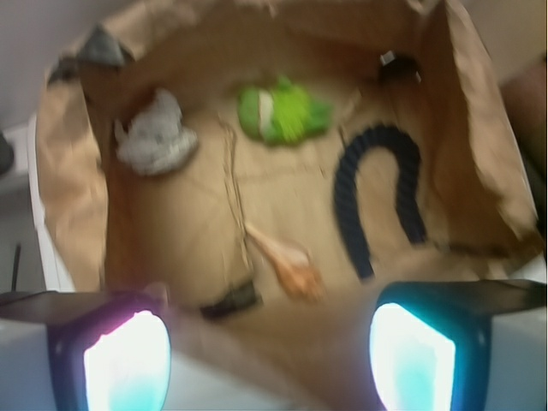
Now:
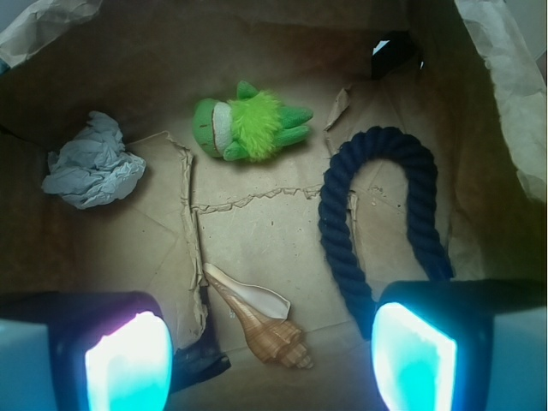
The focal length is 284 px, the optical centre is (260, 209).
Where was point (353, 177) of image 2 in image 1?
[359, 160]
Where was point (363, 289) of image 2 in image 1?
[362, 244]
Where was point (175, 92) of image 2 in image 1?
[221, 77]
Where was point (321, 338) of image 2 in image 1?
[330, 277]
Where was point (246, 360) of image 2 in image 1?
[276, 292]
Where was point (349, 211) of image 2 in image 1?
[355, 185]
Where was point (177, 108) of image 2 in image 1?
[220, 91]
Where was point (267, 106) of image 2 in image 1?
[300, 99]
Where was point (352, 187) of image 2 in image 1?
[358, 168]
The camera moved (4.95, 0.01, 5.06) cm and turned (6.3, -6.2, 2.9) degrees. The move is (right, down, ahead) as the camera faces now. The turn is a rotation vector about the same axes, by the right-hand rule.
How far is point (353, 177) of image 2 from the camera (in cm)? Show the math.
In image 1: (359, 160)
Lens distortion: small
Corrected for the turn = (359, 160) rotated by (-6.3, 6.2, -2.9) degrees = (391, 184)
Disparity in x = 391 − 353 = 38 px
Pixels from centre = 391 − 260 = 131 px
Depth = (focal length × move right − pixels from centre × move ahead) ÷ disparity = (284 × 4.95 − 131 × 5.06) ÷ 38 = (1405.8 − 662.86) ÷ 38 = 742.94 ÷ 38 = 19.6 cm
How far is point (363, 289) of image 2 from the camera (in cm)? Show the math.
In image 1: (362, 244)
Lens distortion: small
Corrected for the turn = (362, 244) rotated by (-6.3, 6.2, -2.9) degrees = (403, 272)
Disparity in x = 403 − 363 = 40 px
Pixels from centre = 403 − 260 = 143 px
Depth = (focal length × move right − pixels from centre × move ahead) ÷ disparity = (284 × 4.95 − 143 × 5.06) ÷ 40 = (1405.8 − 723.58) ÷ 40 = 682.22 ÷ 40 = 17.1 cm
